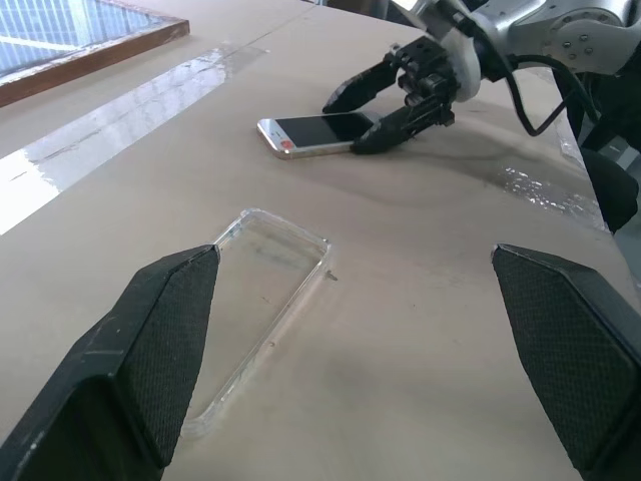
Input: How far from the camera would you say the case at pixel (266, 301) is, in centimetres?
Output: 19.4
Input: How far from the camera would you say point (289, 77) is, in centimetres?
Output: 40.3
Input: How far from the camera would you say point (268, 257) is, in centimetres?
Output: 21.5
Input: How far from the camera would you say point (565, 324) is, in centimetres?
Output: 7.1
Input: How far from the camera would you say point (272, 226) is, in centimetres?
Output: 23.3
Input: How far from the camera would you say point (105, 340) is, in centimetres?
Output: 6.0
